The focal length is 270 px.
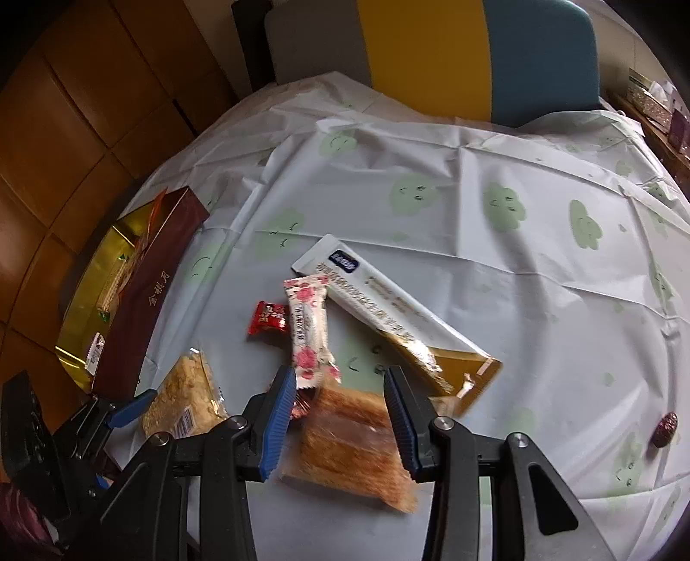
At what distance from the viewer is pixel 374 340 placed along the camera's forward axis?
0.173 metres

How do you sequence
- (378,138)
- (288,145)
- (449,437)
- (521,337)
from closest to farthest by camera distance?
(449,437) → (521,337) → (378,138) → (288,145)

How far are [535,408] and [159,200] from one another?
1.418ft

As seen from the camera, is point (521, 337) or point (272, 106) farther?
point (272, 106)

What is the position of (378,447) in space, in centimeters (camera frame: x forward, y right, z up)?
(12.1, 2.1, -7.5)

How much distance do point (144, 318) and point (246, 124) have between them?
0.437 meters

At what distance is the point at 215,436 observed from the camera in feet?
0.217

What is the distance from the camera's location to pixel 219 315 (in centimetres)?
21.1

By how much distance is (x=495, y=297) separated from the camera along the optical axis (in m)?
0.163

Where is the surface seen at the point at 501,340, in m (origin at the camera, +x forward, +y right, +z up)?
(0.149, 0.106, -0.025)

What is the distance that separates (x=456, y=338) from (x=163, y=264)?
0.282m

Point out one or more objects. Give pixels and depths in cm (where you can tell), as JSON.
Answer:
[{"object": "red date", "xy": [666, 430]}, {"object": "pink floral bar", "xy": [308, 332], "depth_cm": 16.6}, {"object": "orange crispy snack pack", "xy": [349, 440], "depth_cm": 12.5}, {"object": "small red candy", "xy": [270, 319], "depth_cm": 18.4}, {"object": "long white-and-gold sachet", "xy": [397, 319], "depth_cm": 16.4}]

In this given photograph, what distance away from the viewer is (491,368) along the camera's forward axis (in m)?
0.135

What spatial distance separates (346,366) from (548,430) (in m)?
0.144

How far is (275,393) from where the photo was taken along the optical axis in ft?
0.301

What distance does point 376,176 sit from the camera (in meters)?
0.248

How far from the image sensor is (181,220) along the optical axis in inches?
10.07

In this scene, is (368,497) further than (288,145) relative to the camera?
No
